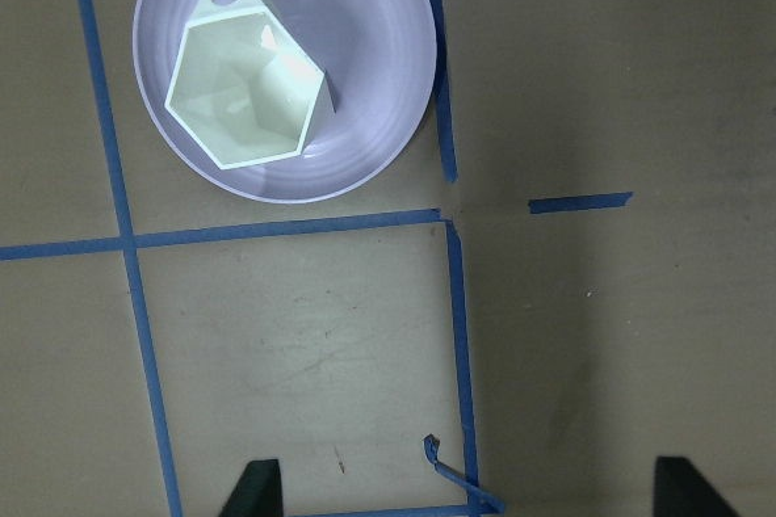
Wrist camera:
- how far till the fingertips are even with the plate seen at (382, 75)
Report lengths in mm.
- 280 millimetres
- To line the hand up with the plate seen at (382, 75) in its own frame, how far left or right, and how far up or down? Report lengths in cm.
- left 4.3 centimetres, up 14.6 centimetres
